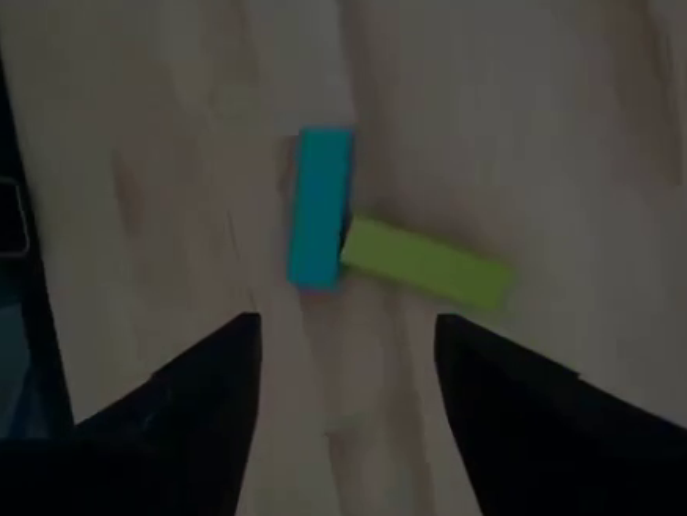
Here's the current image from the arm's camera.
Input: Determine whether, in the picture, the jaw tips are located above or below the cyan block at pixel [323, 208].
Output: below
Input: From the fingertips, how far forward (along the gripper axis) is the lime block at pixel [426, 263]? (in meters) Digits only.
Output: 0.127
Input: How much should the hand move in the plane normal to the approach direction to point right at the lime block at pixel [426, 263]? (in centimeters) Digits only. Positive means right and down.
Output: [4.8, 3.7]
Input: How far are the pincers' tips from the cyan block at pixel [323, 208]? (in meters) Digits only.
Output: 0.145
